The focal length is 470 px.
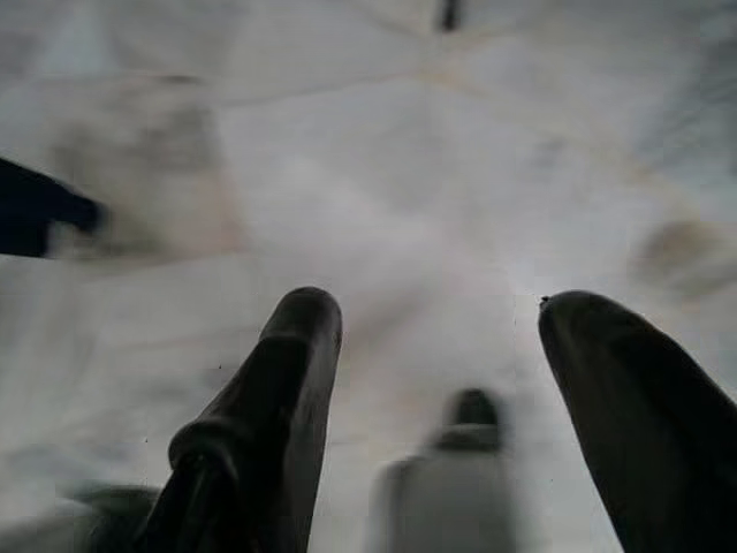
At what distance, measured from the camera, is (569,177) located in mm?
605

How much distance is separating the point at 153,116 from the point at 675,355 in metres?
0.848

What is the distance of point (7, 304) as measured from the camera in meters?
0.789

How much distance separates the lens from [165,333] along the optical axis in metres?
0.727

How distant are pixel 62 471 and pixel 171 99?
618 mm

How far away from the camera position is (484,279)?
1.946ft

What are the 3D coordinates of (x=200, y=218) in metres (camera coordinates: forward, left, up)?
(0.737, 0.267, 0.085)

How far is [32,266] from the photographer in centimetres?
78.6

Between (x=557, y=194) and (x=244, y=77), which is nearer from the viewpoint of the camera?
(x=557, y=194)

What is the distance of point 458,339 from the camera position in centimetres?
58.6

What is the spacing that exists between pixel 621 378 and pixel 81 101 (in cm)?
94.8

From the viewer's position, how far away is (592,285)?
56.8 cm

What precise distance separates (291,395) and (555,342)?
58 mm

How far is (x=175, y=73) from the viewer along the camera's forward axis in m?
0.766

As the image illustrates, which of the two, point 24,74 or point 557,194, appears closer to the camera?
point 557,194

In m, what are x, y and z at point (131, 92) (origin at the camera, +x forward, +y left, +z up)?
(0.777, 0.398, 0.300)

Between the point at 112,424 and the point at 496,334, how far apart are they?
1.968 feet

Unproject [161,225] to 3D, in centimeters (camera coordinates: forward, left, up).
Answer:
(74.8, 33.4, 7.5)

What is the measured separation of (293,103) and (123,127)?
293mm

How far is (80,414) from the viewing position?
738mm

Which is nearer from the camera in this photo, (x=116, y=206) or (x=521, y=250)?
(x=521, y=250)
